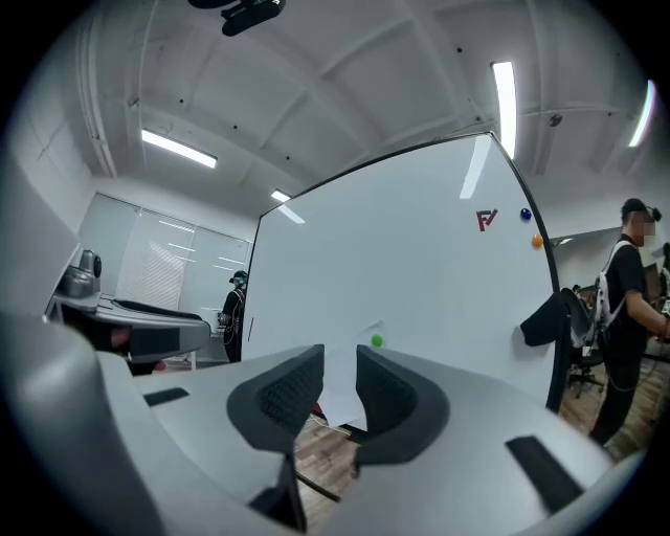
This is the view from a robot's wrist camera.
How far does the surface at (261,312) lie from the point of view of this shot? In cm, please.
Looks like 71.5 centimeters.

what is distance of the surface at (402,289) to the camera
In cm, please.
I'd say 39.2 centimeters.

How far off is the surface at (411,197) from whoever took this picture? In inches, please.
Estimated at 17.1 inches.

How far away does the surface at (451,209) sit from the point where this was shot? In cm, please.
That's 36.0 centimeters.

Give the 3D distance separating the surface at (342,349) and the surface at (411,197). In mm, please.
About 505 millimeters.

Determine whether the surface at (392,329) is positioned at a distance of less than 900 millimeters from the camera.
Yes.

